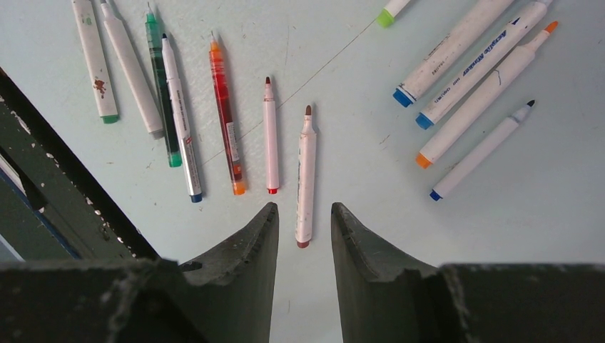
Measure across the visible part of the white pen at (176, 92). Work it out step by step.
Actual span ≈ 13.1 cm
Edges: (165, 33), (196, 201)
Span in the image = √((196 - 165)² + (201 - 33)²) = 171 px
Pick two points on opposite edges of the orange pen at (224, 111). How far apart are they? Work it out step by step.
Actual span ≈ 12.1 cm
Edges: (211, 34), (239, 194)
Span in the image = √((239 - 211)² + (194 - 34)²) = 162 px
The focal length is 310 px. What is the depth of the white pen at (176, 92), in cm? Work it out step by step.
Depth = focal length × actual span / span in the image = 310 × 13.1 / 171 = 23.7 cm
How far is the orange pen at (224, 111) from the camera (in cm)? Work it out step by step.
Depth = focal length × actual span / span in the image = 310 × 12.1 / 162 = 23.2 cm
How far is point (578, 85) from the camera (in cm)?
18.8
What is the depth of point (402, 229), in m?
0.237
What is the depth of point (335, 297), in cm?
26.6
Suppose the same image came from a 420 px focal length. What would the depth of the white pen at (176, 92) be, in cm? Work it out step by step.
Depth = focal length × actual span / span in the image = 420 × 13.1 / 171 = 32.2 cm
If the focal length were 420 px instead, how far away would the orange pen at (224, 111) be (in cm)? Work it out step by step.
Depth = focal length × actual span / span in the image = 420 × 12.1 / 162 = 31.4 cm
